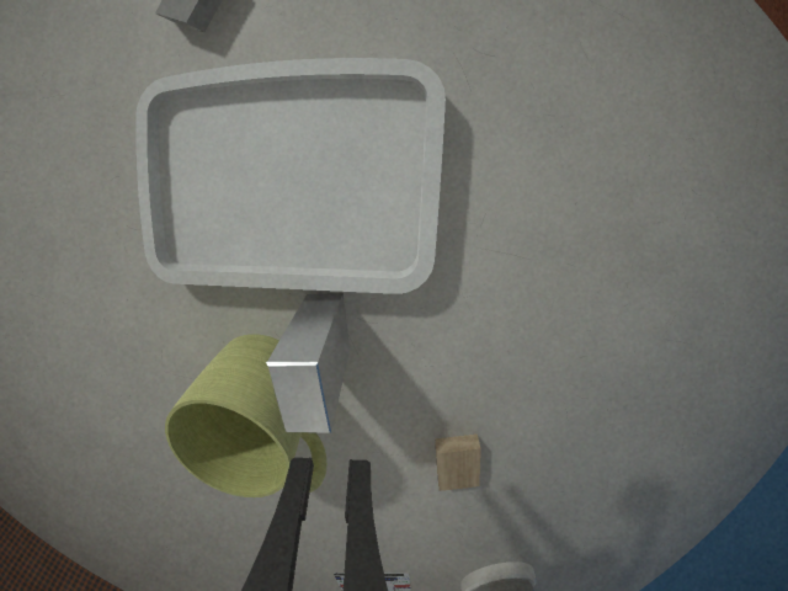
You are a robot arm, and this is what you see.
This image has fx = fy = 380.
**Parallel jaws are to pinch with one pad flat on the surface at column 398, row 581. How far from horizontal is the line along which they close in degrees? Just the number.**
90

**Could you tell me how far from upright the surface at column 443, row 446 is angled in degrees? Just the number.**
1

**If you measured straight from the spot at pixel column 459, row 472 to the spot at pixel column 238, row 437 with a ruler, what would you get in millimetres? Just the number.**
160

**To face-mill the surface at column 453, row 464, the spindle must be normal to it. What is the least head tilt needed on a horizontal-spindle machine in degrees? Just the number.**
90

